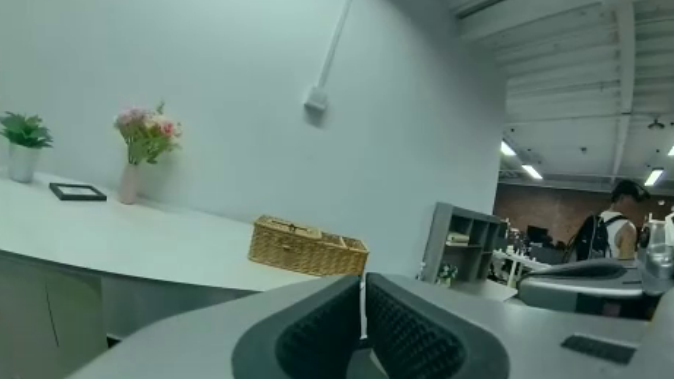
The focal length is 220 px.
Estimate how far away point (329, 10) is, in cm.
104.6
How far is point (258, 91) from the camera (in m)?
0.88
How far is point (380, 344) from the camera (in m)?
0.09
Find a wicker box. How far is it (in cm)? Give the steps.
Location: (309, 250)
Edges: (251, 236), (365, 265)
Size in pixels = sqrt((365 - 251)^2 + (265 - 236)^2) = 118 px
Physical size ≈ 31.0 cm
Distance = focal length * physical size / size in pixels = 220 * 31.0 / 118 = 57.8 cm
